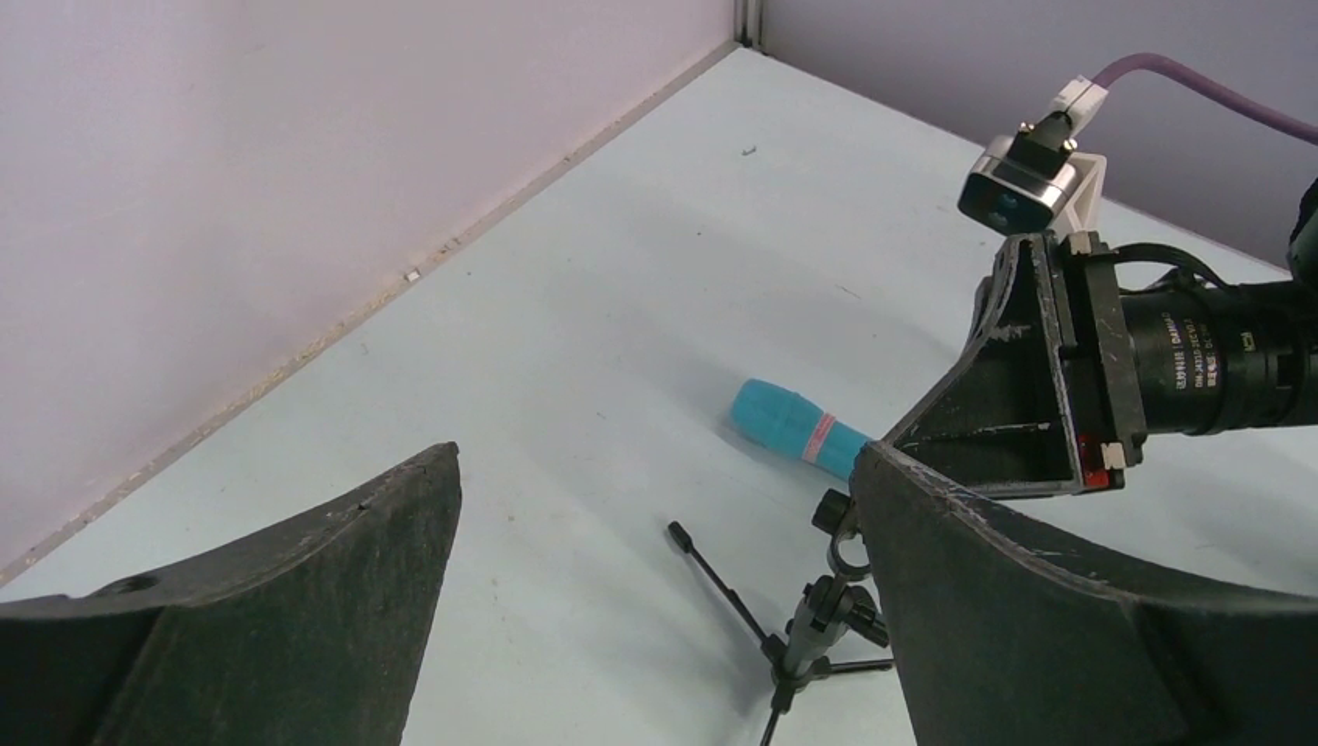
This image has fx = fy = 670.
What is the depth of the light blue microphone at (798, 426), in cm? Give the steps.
True size ≈ 4.1 cm
Endpoints: (785, 454), (811, 402)
Size in the image = √((811 − 785)² + (454 − 402)²) = 58 px
Distance = focal length × true size ÷ size in the image = 670 × 4.1 ÷ 58 = 47.4 cm
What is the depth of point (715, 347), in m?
0.561
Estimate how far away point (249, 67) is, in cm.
45.0
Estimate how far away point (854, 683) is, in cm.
41.2
